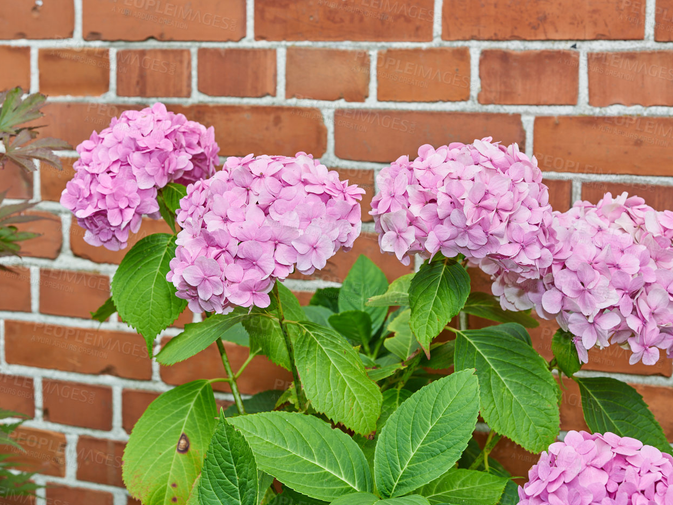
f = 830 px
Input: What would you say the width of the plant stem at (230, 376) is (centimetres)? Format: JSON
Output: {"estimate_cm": 0.5}
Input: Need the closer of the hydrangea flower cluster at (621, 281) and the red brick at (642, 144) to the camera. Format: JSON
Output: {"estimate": "hydrangea flower cluster"}
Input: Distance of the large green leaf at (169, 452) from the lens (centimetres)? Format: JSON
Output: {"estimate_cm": 72.5}
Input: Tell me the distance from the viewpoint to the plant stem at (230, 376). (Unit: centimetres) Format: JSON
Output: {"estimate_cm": 78.4}
